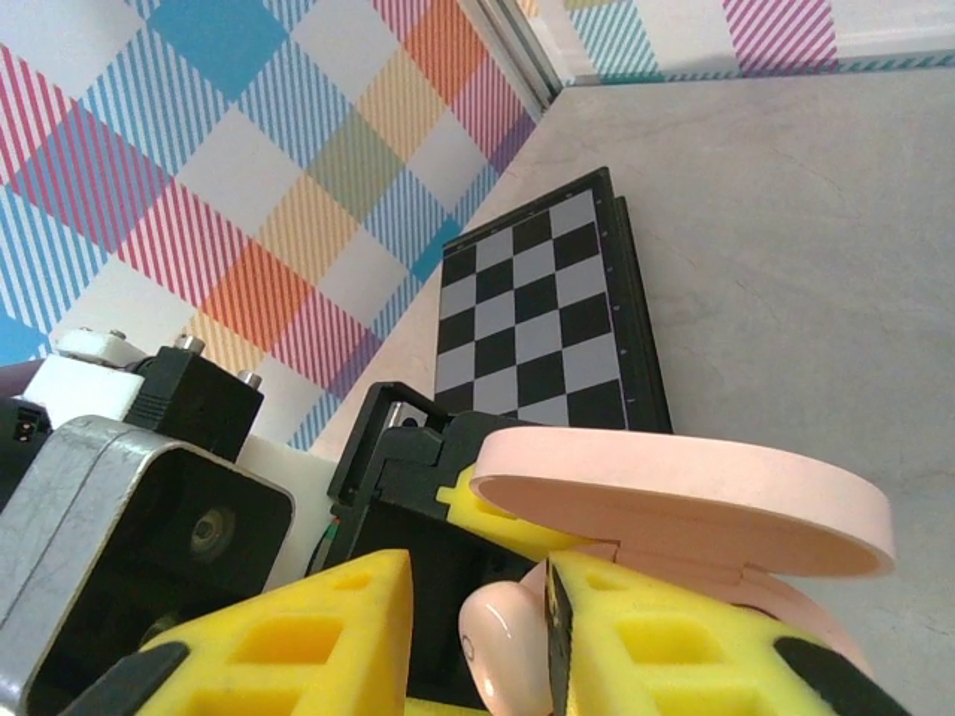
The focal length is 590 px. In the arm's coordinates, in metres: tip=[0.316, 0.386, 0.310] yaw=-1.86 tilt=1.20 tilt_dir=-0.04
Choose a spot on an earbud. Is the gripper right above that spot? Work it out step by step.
Earbud: pixel (502, 627)
Where the gripper would land: (535, 609)
Gap right in the image: about -0.007 m
Gap up in the image: about -0.002 m
Image right, in the arm's axes = (cos(yaw), sin(yaw)) = (cos(-1.86), sin(-1.86)) = (-0.285, -0.958)
Image up, in the arm's axes = (-sin(yaw), cos(yaw)) = (0.958, -0.285)
Move = gap right * image right + gap up * image up = -0.007 * (-0.285, -0.958) + (-0.002) * (0.958, -0.285) = (0.000, 0.007) m
Goal = tip + move = (0.316, 0.386) + (0.000, 0.007) = (0.316, 0.393) m
Distance to move = sqrt(0.000^2 + 0.007^2) = 0.007 m
Lined up (within 0.02 m)? 0.007 < 0.02, so yes
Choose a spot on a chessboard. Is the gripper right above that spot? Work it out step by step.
Chessboard: pixel (545, 336)
Where the gripper would land: (535, 609)
Gap right in the image: about -0.089 m
Gap up in the image: about 0.270 m
Image right, in the arm's axes = (cos(yaw), sin(yaw)) = (cos(-1.86), sin(-1.86)) = (-0.285, -0.958)
Image up, in the arm's axes = (-sin(yaw), cos(yaw)) = (0.958, -0.285)
Move = gap right * image right + gap up * image up = -0.089 * (-0.285, -0.958) + 0.270 * (0.958, -0.285) = (0.284, 0.008) m
Goal = tip + move = (0.316, 0.386) + (0.284, 0.008) = (0.600, 0.394) m
Distance to move = sqrt(0.284^2 + 0.008^2) = 0.284 m
Lined up (within 0.02 m)? 0.284 >= 0.02, so no
